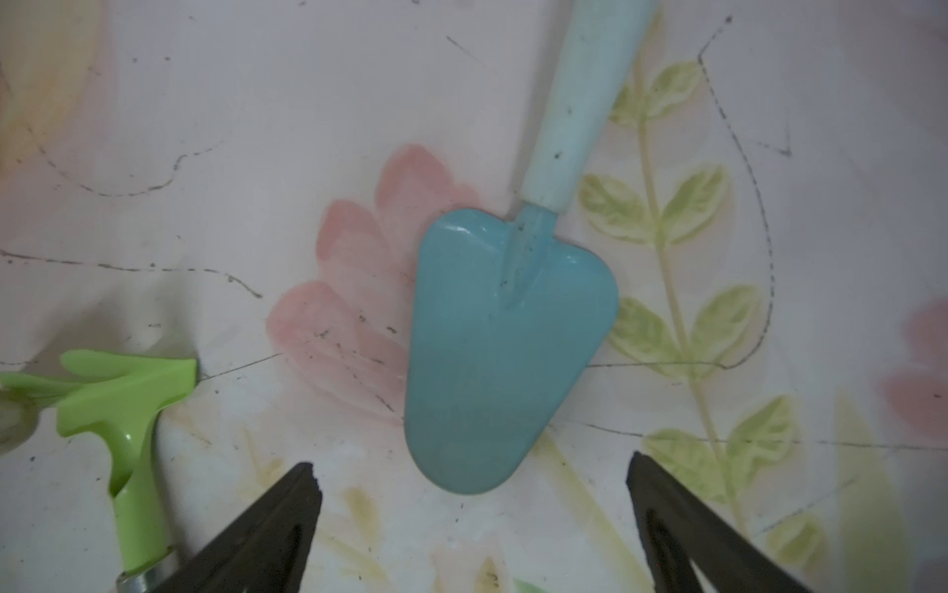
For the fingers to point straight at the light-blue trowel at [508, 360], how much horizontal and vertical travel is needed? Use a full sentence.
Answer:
To face the light-blue trowel at [508, 360] head-on, the hand should translate 0.014 m right and 0.011 m up.
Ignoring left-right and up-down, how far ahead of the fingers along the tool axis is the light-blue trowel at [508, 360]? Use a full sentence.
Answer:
Moving straight along its axis, the tool tip reaches the level of the light-blue trowel at [508, 360] after 0.036 m.
